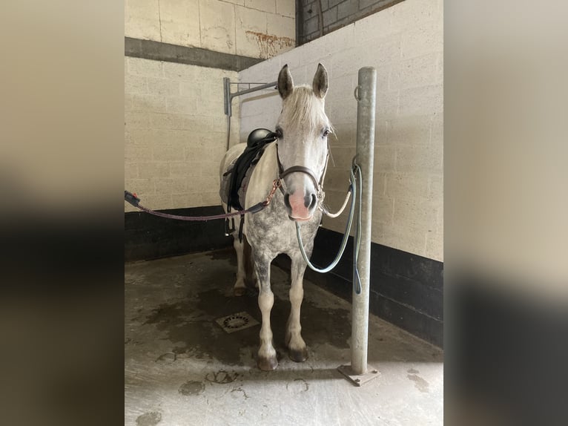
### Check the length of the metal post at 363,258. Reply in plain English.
1.80 meters or so.

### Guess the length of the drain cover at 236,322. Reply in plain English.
Probably 0.31 meters.

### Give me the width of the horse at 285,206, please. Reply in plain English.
0.52 meters wide.

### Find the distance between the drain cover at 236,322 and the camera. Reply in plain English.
Depth: 2.98 meters.

